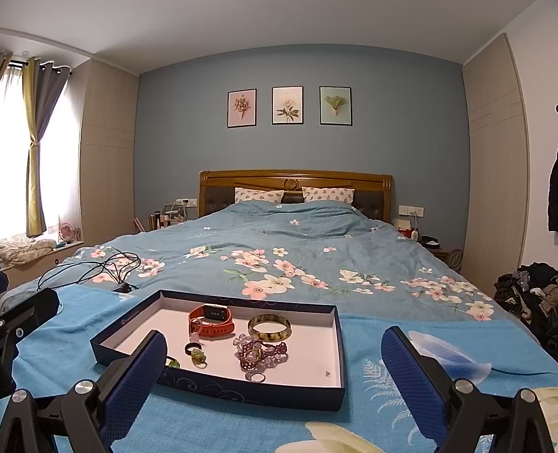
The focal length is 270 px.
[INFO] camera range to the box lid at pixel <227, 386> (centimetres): 21.6
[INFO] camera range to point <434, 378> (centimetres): 6.5
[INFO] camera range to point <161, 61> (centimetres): 238.0
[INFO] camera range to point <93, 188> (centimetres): 217.0
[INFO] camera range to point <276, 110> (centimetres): 239.3
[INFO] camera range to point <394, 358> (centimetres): 9.1
